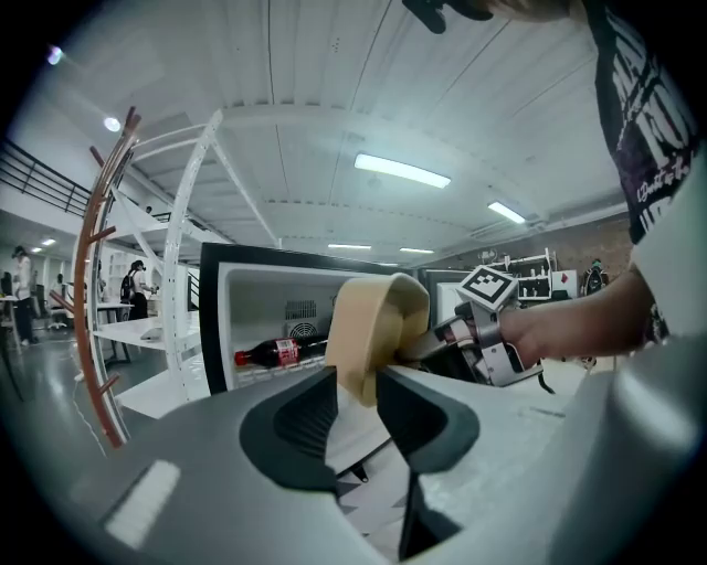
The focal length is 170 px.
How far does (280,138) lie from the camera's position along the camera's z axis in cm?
145.3

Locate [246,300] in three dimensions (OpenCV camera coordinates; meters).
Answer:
(-0.246, 0.041, 0.341)

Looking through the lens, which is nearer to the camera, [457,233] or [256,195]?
[256,195]

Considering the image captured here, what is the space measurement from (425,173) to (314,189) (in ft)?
5.889

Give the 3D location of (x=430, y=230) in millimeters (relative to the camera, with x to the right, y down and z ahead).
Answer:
(1965, -1381, 4006)

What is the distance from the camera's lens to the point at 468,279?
212 mm

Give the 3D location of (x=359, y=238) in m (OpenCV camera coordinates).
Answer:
(0.144, -1.302, 4.798)

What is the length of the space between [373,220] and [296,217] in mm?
1754

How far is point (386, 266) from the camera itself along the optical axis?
1.151ft

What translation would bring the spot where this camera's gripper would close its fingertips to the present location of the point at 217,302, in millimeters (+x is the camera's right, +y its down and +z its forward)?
(-164, -31, 47)

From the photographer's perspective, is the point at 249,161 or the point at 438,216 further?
the point at 438,216

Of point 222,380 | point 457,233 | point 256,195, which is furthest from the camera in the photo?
point 457,233

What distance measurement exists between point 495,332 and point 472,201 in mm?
3562

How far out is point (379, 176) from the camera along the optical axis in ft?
7.287

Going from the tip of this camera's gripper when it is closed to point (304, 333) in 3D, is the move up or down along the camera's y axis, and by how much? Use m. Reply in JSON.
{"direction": "down", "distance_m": 0.082}

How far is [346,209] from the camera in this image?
3179 millimetres

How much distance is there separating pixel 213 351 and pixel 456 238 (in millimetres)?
5528

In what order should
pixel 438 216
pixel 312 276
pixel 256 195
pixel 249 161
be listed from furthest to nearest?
pixel 438 216 > pixel 256 195 > pixel 249 161 > pixel 312 276

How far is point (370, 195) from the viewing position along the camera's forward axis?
278.5cm

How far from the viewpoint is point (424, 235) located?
4364mm

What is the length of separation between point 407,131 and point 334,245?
11.457 ft

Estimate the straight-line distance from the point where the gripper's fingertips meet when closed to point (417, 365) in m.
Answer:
0.138

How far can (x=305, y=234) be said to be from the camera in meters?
4.503

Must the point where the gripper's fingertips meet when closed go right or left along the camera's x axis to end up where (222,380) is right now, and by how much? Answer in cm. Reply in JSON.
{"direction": "left", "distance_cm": 16.4}

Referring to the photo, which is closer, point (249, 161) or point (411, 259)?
point (249, 161)

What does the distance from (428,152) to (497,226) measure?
3.032m

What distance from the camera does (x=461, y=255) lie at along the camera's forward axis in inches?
179.33
